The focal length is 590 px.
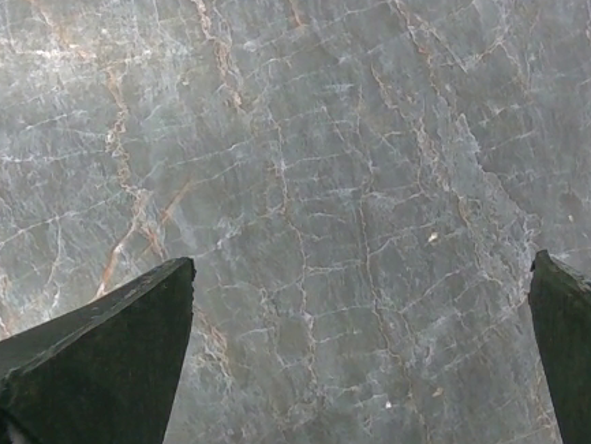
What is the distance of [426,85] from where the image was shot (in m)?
0.272

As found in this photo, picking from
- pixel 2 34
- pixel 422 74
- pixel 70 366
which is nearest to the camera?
pixel 70 366

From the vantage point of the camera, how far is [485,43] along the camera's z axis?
276 millimetres

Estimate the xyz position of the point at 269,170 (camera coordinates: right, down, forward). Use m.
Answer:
(-0.010, -0.023, 0.263)

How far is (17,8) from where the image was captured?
249 millimetres

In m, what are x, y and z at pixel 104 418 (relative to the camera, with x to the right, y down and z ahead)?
(-0.031, 0.033, 0.104)

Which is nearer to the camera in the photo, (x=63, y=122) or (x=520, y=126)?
(x=63, y=122)

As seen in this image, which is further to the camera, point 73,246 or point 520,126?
point 520,126

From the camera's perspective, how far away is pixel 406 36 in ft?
0.888

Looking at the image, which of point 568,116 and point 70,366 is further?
point 568,116

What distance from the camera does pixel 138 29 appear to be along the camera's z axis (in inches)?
10.05

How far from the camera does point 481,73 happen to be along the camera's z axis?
276 millimetres

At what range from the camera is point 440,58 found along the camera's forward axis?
273mm

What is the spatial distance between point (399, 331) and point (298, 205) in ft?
0.244

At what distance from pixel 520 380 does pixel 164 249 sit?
0.584ft

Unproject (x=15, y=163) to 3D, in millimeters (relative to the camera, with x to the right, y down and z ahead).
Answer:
(-111, -24, 249)

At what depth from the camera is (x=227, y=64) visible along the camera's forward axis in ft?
0.854

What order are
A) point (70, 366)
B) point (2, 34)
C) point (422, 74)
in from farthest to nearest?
point (422, 74) → point (2, 34) → point (70, 366)

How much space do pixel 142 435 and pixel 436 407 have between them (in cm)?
18.5

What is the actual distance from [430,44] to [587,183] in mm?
107

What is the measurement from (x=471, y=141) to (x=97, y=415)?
0.723ft

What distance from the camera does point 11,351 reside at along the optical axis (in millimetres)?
94

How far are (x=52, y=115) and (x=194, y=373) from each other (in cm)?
12.1
